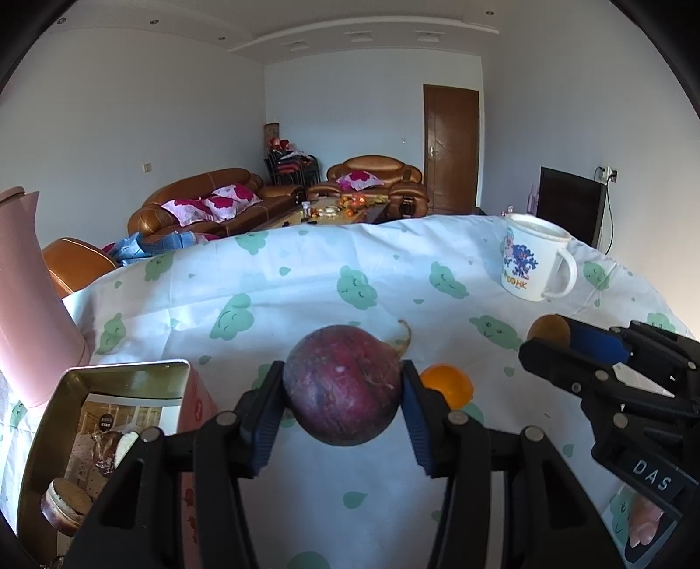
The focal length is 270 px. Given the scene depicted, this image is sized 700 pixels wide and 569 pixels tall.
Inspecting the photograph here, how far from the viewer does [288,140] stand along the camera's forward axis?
3813 millimetres

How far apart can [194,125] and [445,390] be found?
11.715 feet

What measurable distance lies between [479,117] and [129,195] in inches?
183.38

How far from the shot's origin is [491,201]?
126.20 inches

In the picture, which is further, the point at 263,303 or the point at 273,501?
the point at 263,303

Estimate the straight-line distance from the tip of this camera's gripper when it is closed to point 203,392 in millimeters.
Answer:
102

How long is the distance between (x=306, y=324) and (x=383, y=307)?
8.5cm

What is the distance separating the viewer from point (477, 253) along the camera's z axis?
355 millimetres

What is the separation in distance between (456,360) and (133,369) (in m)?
0.264

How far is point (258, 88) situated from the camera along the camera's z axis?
3.233 metres

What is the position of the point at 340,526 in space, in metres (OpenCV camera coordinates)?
(-0.001, 0.124, 0.107)

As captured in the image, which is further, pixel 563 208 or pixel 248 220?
pixel 248 220

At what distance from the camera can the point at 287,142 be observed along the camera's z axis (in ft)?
11.960

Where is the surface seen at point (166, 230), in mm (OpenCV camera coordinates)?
(-1447, -567, 1802)

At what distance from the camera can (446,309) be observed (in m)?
0.279

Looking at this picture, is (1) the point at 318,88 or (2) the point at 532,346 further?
(1) the point at 318,88

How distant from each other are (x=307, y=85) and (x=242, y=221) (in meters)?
2.942

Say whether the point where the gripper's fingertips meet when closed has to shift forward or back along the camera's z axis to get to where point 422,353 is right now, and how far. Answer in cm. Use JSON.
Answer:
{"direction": "forward", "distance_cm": 9.3}

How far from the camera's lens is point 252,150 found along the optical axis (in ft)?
11.514

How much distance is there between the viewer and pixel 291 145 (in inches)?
151.45

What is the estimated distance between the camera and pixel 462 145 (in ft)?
10.885

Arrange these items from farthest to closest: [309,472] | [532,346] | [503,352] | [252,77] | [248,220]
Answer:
[252,77], [248,220], [503,352], [309,472], [532,346]

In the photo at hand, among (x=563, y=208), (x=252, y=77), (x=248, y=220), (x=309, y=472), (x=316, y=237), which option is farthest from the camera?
(x=252, y=77)

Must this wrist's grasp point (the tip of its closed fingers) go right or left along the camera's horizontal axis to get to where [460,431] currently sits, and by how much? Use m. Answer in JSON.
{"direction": "right", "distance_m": 0.036}

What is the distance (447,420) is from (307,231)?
0.300 metres

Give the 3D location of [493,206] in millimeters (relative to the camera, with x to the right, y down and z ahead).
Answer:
(2113, -1291, 3136)

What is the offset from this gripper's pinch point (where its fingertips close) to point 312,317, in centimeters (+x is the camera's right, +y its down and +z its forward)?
(-3.0, -1.6, 14.2)
